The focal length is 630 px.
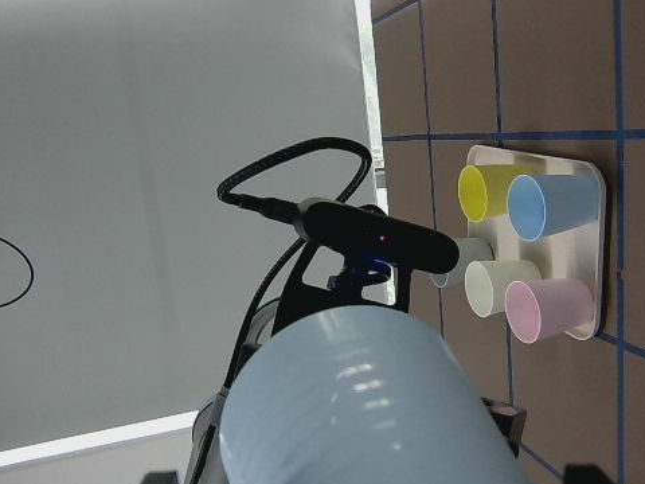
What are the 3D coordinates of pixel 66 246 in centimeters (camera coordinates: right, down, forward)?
(-84.6, 1.6, 206.6)

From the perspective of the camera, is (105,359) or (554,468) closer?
(554,468)

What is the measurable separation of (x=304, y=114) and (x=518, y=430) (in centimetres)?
202.0

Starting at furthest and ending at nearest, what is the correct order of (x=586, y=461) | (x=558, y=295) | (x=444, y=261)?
1. (x=586, y=461)
2. (x=558, y=295)
3. (x=444, y=261)

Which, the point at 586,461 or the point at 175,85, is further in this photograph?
the point at 175,85

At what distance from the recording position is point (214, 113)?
2.105 meters

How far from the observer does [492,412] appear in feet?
0.739

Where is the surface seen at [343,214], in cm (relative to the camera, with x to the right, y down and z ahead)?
(1.1, -1.4, 31.7)

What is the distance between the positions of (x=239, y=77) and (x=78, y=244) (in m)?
0.772

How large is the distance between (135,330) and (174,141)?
66.4cm

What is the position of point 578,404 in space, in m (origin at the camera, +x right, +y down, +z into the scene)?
(0.334, 0.212, 0.812)

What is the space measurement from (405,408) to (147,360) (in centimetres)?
219.4

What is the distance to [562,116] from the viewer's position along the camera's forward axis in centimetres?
75.9

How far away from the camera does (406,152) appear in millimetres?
1237

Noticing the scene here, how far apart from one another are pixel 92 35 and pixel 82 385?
1.169 m

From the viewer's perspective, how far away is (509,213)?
74.9 centimetres

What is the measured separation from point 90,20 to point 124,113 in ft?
0.968

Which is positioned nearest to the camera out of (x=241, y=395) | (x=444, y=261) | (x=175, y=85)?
(x=241, y=395)

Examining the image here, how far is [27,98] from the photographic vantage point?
6.428 ft

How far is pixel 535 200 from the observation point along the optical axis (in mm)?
744

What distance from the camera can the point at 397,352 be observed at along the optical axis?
158mm

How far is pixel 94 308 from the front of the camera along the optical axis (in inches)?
83.69

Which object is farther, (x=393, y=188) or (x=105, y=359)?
(x=105, y=359)
